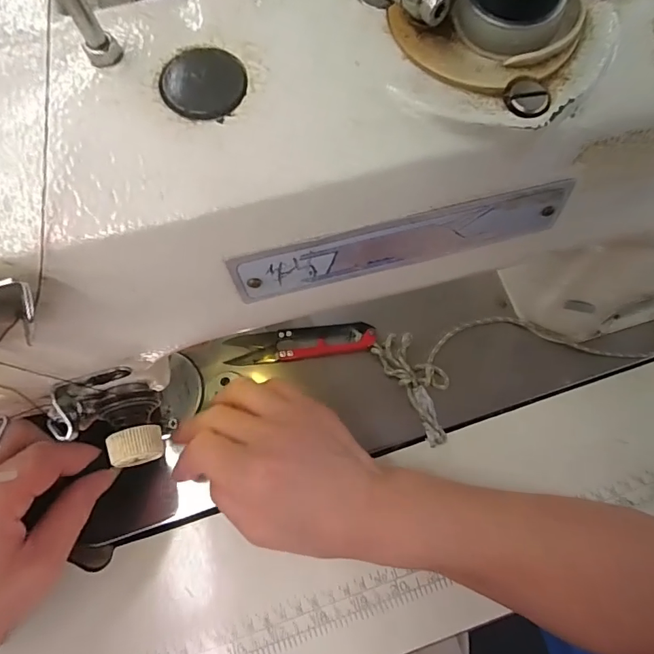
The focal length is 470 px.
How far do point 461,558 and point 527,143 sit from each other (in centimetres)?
20.9

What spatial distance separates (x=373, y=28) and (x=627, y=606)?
291 millimetres

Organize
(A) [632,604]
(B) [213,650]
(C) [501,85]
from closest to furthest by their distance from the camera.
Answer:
(C) [501,85]
(A) [632,604]
(B) [213,650]

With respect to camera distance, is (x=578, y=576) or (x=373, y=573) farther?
(x=373, y=573)

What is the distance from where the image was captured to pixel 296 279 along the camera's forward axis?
147mm

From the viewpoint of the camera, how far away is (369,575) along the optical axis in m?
0.281

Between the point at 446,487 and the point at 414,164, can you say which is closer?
the point at 414,164

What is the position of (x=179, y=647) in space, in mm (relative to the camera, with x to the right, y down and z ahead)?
(-87, 192, 276)

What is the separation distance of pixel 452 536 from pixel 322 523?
72mm

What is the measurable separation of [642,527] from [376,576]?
6.30 inches

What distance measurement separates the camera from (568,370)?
33.2cm

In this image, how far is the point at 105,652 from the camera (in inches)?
10.94

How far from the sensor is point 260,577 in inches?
11.33

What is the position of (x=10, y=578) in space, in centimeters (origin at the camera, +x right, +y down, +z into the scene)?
(-14.1, 11.4, 21.7)

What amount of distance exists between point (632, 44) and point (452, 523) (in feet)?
0.731

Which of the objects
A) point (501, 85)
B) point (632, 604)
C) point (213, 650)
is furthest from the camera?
point (213, 650)

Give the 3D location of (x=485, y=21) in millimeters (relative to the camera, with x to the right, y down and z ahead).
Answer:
(40, -76, 119)

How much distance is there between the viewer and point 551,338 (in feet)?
1.052

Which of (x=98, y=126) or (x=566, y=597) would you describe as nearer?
(x=98, y=126)

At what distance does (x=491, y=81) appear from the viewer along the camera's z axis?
121mm

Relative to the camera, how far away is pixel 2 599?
0.214m

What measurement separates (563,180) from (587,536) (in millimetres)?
212

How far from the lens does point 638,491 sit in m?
0.286
